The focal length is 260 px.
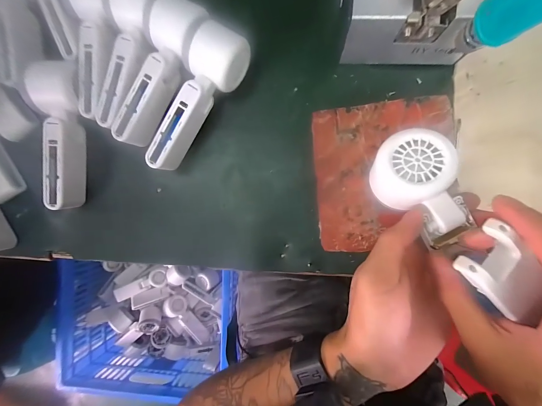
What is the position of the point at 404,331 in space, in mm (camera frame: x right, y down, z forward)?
(104, 100, 203)

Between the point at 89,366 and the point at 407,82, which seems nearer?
the point at 407,82

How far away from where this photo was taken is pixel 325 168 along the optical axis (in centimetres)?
26.5

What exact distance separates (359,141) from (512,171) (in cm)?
17.1

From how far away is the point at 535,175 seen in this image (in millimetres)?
273

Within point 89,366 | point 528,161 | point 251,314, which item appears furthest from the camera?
point 89,366

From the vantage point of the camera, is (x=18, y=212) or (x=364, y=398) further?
(x=18, y=212)

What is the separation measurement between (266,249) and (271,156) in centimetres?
11.2

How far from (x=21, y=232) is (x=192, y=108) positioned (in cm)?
28.5

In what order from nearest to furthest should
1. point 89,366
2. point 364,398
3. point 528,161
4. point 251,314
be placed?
1. point 364,398
2. point 528,161
3. point 251,314
4. point 89,366

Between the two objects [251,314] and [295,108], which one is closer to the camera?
[295,108]

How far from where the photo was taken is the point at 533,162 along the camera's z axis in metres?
0.274

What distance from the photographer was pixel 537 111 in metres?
0.281

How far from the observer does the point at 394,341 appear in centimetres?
20.1

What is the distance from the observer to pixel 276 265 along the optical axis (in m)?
0.307

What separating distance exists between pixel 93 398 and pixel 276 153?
139.0 cm

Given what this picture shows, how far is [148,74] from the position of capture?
0.908 ft

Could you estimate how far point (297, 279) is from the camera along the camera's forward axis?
0.452m

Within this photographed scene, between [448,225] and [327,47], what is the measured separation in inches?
9.07

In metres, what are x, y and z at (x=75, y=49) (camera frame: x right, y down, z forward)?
(-0.214, -0.168, 0.285)

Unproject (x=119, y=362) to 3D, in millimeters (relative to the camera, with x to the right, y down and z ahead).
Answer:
(-433, 457, 747)

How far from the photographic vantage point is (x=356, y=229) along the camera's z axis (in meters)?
0.261

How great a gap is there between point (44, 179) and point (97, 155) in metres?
0.067
